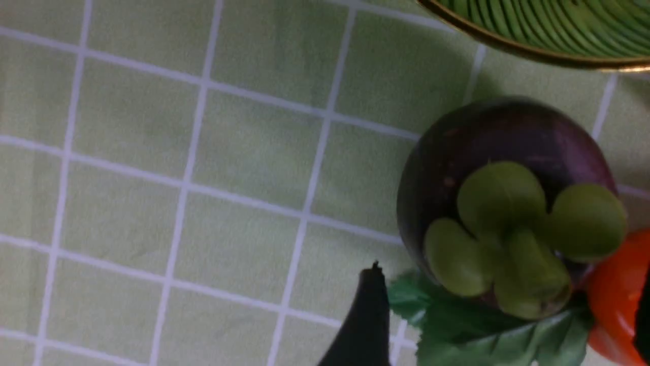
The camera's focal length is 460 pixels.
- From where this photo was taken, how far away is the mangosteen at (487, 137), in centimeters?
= 12.8
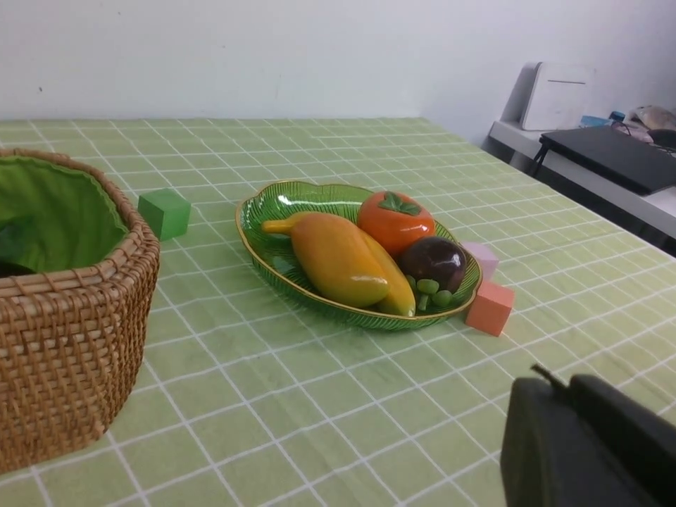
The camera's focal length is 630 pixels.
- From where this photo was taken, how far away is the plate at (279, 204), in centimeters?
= 65.2
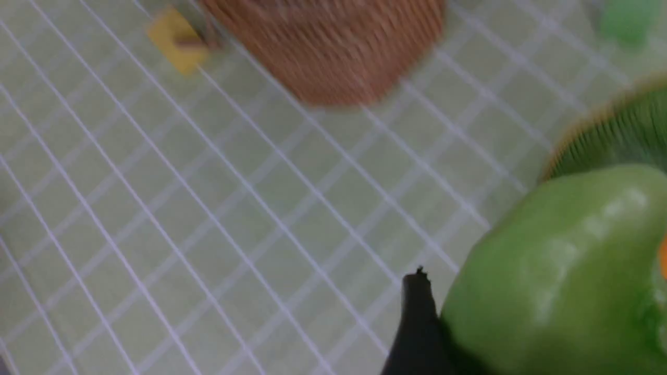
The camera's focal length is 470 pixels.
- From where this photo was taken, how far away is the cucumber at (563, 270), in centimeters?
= 9.4
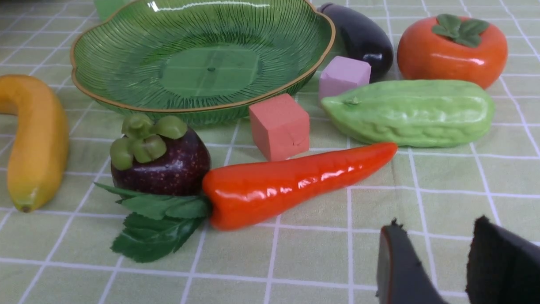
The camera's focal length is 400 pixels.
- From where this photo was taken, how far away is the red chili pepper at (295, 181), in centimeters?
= 26.1
